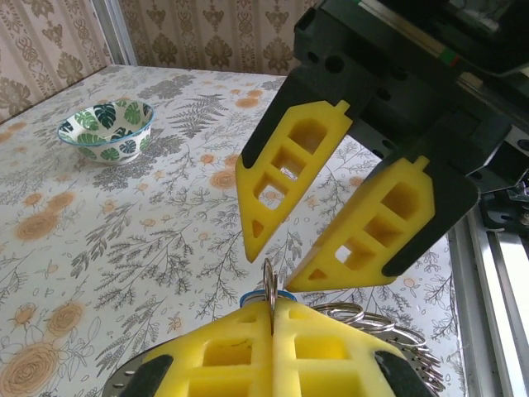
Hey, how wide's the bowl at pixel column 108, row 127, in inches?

roughly 4.7 in

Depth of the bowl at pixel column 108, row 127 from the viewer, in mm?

That's 474 mm.

